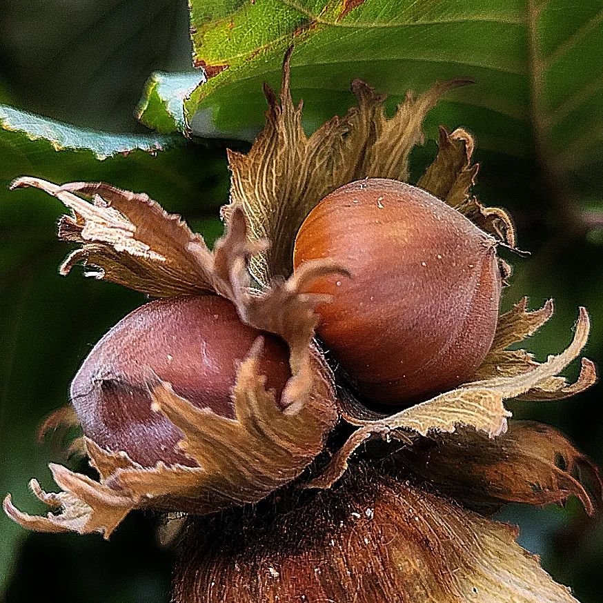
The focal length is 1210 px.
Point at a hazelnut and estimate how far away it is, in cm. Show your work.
Pixel: (403, 288)
Edges: (357, 181), (444, 390)
Size in the image = √((444 - 357)² + (390 - 181)²) = 226 px
Actual size ≈ 1.8 cm
Distance = focal length × actual size / size in the image = 1210 × 1.8 / 226 = 9.6 cm
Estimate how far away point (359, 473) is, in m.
0.098
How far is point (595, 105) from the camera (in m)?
0.127
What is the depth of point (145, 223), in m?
0.091
